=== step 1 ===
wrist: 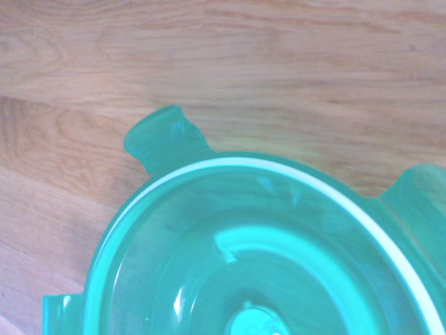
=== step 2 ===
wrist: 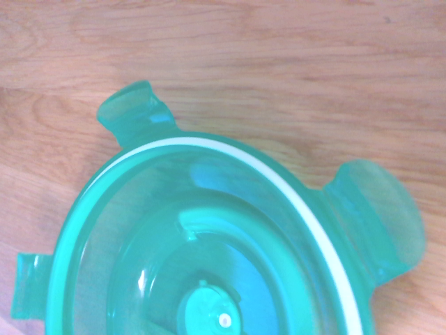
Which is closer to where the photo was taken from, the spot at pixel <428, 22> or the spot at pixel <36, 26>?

The spot at pixel <428, 22>.

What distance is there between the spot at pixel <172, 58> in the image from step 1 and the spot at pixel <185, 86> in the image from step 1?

17 millimeters.

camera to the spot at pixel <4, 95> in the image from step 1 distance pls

297 millimeters.

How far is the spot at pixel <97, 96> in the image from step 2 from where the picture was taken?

231 millimeters.

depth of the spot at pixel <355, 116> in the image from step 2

159 millimeters.

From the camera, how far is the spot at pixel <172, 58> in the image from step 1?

217 millimeters.

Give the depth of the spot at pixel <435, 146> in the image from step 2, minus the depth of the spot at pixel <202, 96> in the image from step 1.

-61 millimeters.

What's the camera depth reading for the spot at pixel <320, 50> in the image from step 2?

165 millimeters.

